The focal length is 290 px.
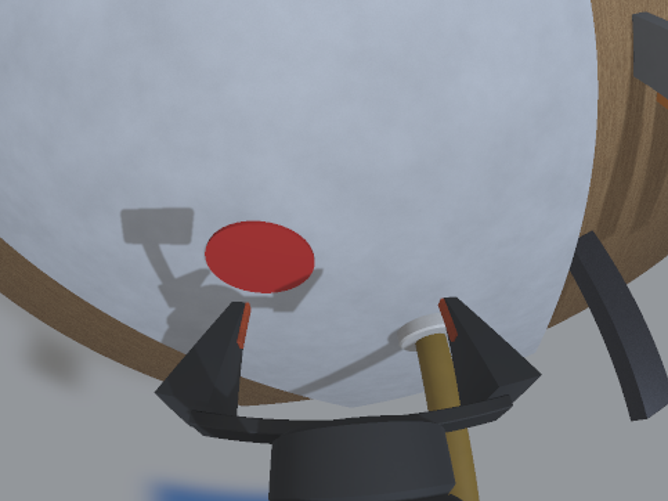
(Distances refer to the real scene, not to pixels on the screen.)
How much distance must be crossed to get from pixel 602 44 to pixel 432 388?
1.648 meters

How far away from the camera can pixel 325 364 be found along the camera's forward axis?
486mm

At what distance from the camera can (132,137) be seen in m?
0.149

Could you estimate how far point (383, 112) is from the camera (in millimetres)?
157

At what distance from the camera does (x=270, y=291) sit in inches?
11.22

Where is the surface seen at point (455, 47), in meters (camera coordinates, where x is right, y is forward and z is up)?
(0.069, 0.126, 0.110)

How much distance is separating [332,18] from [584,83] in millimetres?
184

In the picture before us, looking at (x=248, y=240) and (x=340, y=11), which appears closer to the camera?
(x=340, y=11)

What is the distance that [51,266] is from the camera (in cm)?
24.3

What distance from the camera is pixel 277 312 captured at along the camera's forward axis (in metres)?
0.327

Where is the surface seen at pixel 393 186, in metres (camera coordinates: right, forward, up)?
(0.042, 0.201, 0.045)

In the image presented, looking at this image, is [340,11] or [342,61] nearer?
[340,11]

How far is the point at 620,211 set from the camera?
163.4cm

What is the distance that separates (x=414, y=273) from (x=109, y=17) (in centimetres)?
31.8

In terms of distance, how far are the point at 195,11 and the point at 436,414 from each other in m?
0.206

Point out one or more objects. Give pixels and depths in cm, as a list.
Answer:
- coaster (259, 256): 24.3 cm

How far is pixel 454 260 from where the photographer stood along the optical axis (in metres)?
0.278

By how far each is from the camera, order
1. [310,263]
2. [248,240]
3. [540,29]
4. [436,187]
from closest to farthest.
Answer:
1. [540,29]
2. [436,187]
3. [248,240]
4. [310,263]
